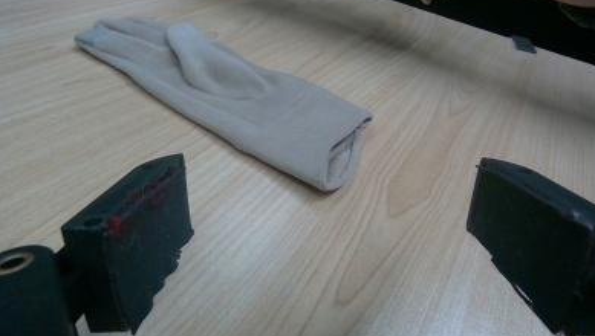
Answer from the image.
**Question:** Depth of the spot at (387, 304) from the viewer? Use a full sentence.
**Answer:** The camera sees the spot at (387, 304) at a depth of 139mm.

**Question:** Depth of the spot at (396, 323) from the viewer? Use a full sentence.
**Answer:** The camera sees the spot at (396, 323) at a depth of 134mm.

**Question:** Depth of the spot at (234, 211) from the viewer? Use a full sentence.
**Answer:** The camera sees the spot at (234, 211) at a depth of 165mm.

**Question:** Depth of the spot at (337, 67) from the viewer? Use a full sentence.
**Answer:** The camera sees the spot at (337, 67) at a depth of 291mm.

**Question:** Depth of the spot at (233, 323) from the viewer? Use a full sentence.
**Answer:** The camera sees the spot at (233, 323) at a depth of 126mm.

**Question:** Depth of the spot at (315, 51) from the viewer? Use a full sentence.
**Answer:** The camera sees the spot at (315, 51) at a depth of 309mm.

